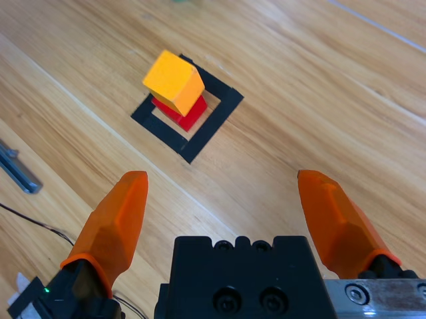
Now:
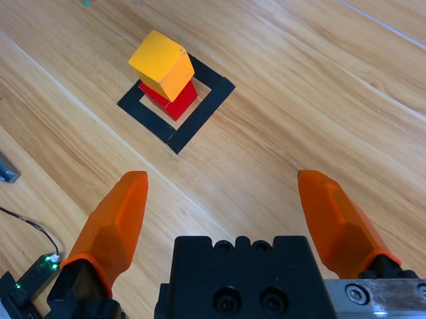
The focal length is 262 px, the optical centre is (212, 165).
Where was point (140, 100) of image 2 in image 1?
[152, 112]
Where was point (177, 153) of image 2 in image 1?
[189, 162]
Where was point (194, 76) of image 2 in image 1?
[204, 89]
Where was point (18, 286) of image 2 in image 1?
[47, 290]
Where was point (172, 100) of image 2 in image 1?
[184, 115]
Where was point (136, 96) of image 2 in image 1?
[149, 108]
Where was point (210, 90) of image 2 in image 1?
[219, 100]
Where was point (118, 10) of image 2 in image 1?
[127, 24]
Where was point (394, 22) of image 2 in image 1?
[399, 29]
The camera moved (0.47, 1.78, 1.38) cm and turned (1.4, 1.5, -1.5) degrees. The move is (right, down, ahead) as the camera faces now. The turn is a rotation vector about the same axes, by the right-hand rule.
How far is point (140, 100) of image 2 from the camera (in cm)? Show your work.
Same point in image 1: (152, 112)
Lens distortion: small
Without the rotation = (152, 112) rotated by (-1.4, -1.5, 1.5) degrees = (146, 117)
Parallax in y = 117 - 100 = 17 px
Pixels from centre = 117 - 165 = -48 px
Depth = (focal length · move down - pixels from centre · move ahead) / parallax = (262 · 1.78 - (-48) · 1.38) / 17 = (466.36 - (-66.24)) / 17 = 532.6 / 17 = 31.3 cm
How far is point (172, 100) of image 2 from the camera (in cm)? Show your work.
Same point in image 1: (184, 115)
Lens distortion: small
Without the rotation = (184, 115) rotated by (-1.4, -1.5, 1.5) degrees = (178, 121)
Parallax in y = 121 - 100 = 21 px
Pixels from centre = 121 - 165 = -44 px
Depth = (focal length · move down - pixels from centre · move ahead) / parallax = (262 · 1.78 - (-44) · 1.38) / 21 = (466.36 - (-60.72)) / 21 = 527.08 / 21 = 25.1 cm
